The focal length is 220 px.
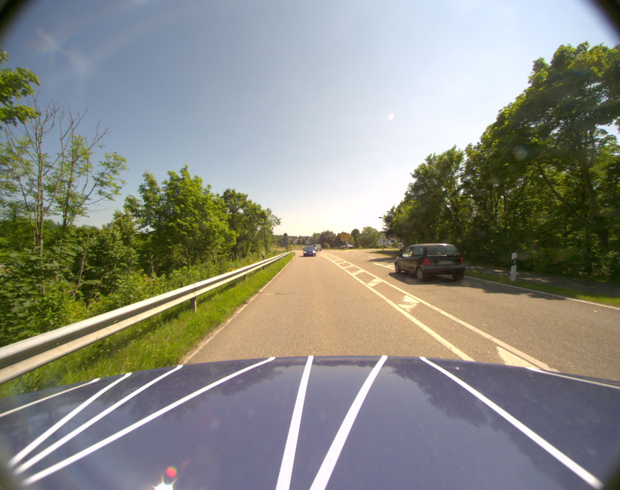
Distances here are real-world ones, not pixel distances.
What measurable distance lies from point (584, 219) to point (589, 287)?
16.3 feet

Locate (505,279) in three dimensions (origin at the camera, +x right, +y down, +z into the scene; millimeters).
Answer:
(8474, 1401, 9510)

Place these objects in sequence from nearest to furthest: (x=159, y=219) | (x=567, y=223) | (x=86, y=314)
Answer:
(x=86, y=314)
(x=567, y=223)
(x=159, y=219)

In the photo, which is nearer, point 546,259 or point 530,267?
point 546,259

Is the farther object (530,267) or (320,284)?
(530,267)

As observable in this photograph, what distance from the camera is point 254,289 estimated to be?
7.76 meters

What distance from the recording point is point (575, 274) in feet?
35.0

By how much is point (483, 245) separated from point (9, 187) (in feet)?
94.8

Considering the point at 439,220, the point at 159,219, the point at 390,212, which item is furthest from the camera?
the point at 390,212

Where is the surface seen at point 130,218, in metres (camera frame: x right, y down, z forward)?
(-11.38, -1.79, 13.68)

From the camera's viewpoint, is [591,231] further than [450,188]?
No

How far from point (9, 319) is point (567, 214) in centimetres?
2284

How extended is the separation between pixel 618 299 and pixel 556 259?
6594 mm

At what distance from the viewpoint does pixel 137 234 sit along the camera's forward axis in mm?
13995

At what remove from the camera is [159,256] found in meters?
17.6

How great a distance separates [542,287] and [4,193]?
748 inches

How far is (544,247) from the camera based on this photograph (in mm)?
13121

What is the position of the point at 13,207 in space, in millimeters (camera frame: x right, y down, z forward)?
(-11677, -1582, 8530)

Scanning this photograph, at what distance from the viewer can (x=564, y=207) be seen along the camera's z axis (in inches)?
491

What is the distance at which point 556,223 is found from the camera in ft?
41.5

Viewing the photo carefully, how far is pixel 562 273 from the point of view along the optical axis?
1120cm

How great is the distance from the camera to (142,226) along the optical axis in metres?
15.3

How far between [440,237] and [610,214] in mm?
14749
